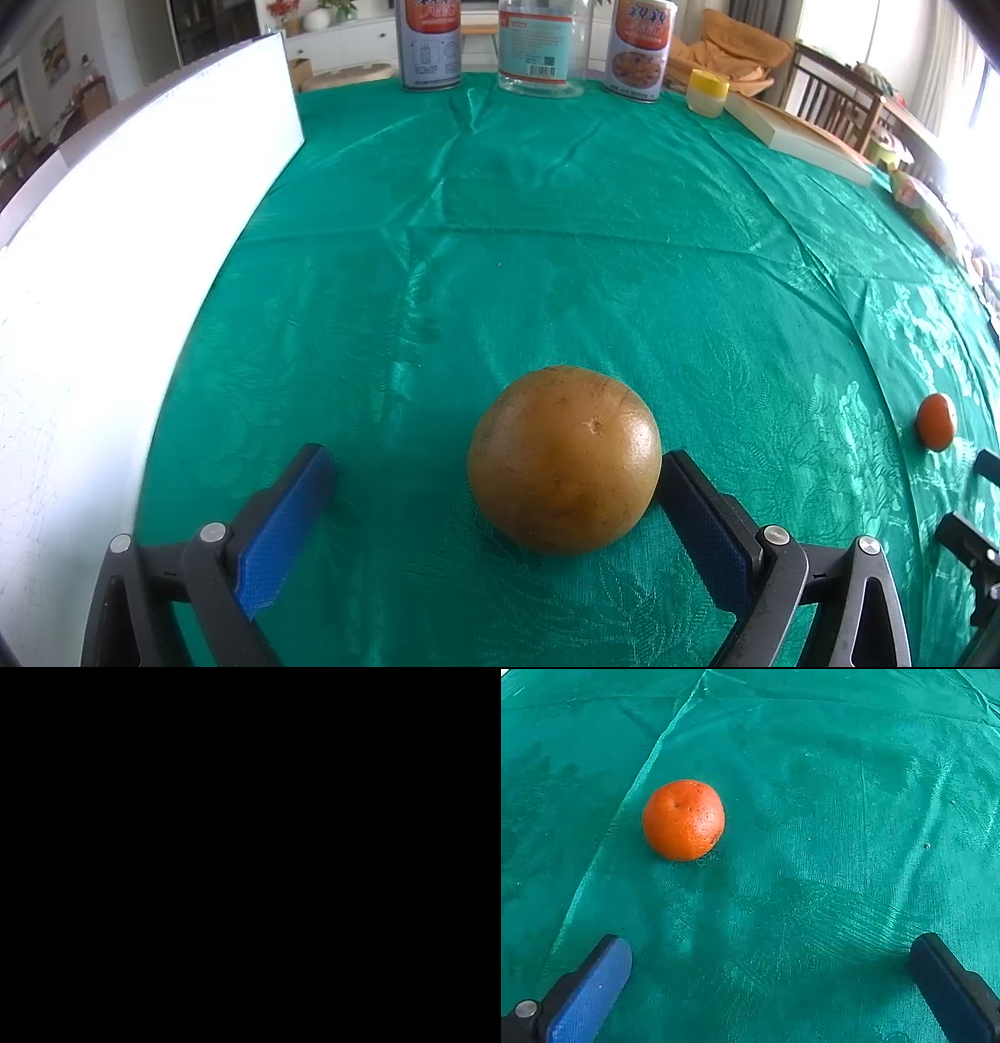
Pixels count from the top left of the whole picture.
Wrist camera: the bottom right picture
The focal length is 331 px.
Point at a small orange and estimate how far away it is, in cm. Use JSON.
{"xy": [683, 820], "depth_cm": 11.8}
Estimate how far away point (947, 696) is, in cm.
22.3
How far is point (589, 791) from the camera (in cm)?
16.1
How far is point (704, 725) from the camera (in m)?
0.192
